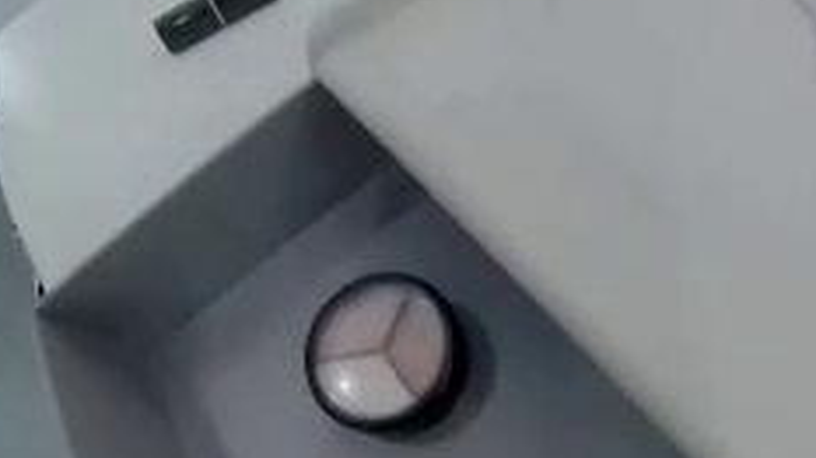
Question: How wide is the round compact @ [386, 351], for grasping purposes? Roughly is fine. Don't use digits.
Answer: Five centimetres.

